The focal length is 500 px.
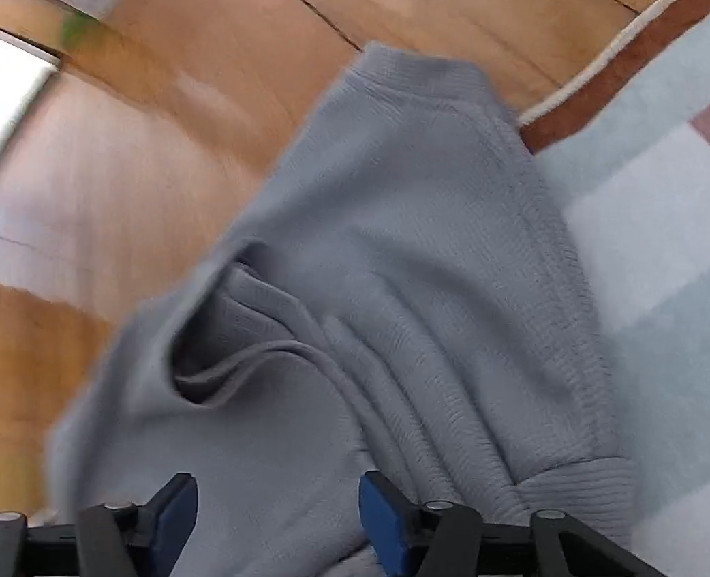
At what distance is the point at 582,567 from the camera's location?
74 millimetres

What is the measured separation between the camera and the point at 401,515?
0.10m

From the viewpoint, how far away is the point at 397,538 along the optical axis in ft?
0.30

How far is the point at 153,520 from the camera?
0.09 m

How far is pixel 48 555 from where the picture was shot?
0.231ft

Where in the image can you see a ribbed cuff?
(570, 497)

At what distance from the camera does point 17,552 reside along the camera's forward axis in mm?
62

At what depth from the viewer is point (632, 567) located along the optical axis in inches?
2.59

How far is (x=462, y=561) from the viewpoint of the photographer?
0.237ft
